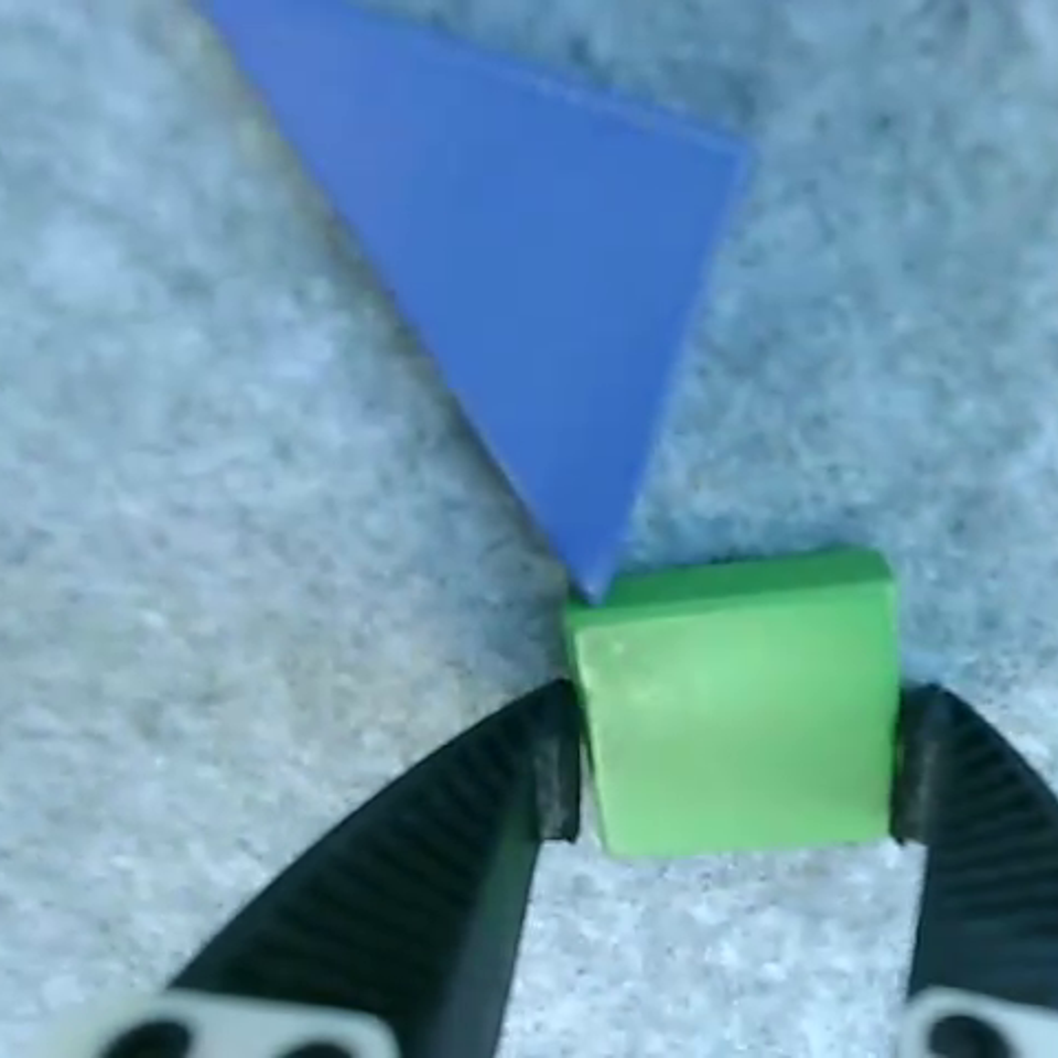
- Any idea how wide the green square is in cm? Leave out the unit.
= 3
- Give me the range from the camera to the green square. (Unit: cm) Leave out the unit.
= 11
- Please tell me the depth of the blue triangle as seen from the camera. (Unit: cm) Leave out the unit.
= 9
